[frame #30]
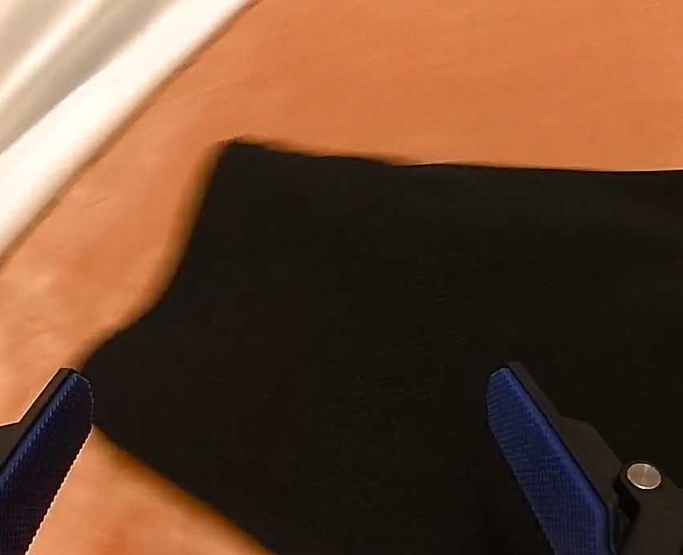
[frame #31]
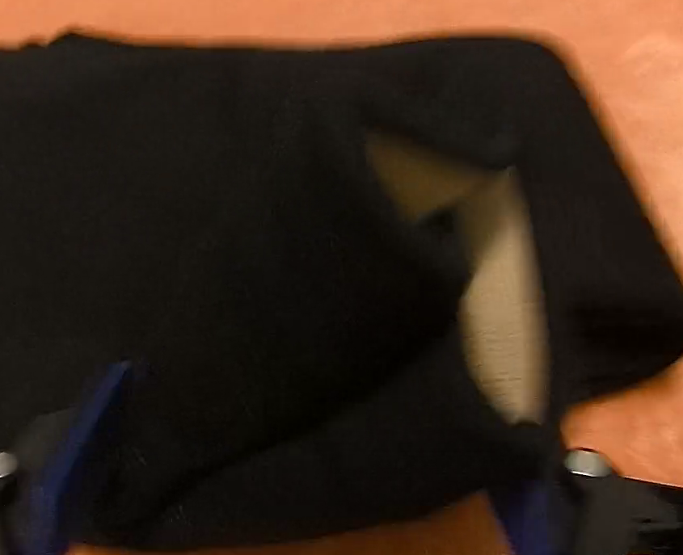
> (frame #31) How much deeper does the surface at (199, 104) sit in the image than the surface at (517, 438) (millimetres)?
It's 128 millimeters farther away.
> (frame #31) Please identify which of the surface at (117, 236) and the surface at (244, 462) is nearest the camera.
the surface at (244, 462)
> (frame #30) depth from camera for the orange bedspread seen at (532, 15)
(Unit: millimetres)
Depth: 348 millimeters.
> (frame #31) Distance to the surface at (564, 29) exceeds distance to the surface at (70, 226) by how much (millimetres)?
131 millimeters.
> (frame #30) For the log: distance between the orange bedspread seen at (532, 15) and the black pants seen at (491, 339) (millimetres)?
It comes to 304 millimeters.
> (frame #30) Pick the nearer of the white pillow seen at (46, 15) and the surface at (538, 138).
The surface at (538, 138), it seems.
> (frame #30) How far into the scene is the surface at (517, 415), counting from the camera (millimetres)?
Roughly 102 millimeters.
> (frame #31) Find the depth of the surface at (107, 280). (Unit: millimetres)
The depth is 168 millimeters.
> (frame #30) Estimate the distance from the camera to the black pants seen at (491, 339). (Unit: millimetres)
Roughly 182 millimeters from the viewpoint.
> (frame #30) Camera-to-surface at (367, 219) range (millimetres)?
The depth is 224 millimeters.
